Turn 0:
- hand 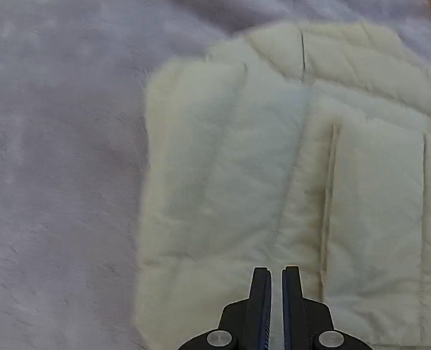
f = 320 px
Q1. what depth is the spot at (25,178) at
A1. 0.184 m

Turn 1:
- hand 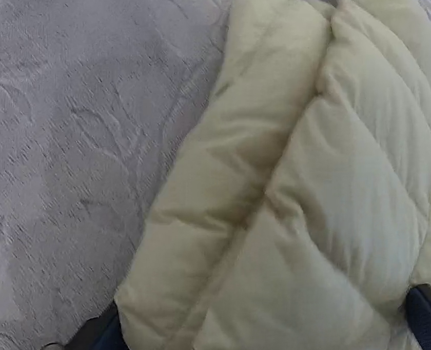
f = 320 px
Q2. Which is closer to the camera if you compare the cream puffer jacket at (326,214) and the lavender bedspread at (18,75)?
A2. the cream puffer jacket

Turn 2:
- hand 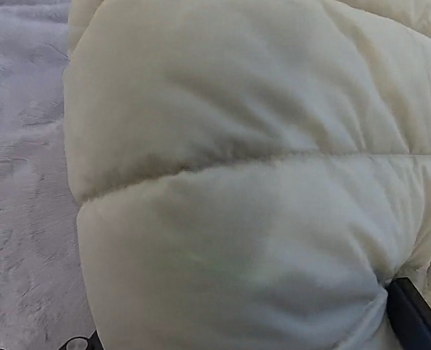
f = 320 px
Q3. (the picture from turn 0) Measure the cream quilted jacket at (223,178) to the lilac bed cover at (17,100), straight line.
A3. 0.183 m

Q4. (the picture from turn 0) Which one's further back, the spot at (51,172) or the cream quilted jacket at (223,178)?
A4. the spot at (51,172)

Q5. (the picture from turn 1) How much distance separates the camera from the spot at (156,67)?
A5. 0.123 m

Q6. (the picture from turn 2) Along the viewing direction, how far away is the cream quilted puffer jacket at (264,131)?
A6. 0.069 m

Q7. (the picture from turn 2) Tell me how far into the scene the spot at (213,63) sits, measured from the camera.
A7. 0.066 m

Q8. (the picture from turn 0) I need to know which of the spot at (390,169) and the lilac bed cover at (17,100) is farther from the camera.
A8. the lilac bed cover at (17,100)

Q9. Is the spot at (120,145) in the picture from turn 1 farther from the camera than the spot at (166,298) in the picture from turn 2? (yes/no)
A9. yes

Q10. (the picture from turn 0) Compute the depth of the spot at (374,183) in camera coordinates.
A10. 0.148 m

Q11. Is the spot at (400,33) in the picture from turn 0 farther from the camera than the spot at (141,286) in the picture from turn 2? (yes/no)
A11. yes

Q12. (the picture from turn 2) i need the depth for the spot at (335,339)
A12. 0.077 m

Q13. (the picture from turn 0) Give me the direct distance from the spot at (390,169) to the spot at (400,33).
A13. 0.226 m

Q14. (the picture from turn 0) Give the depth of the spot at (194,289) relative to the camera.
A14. 0.141 m

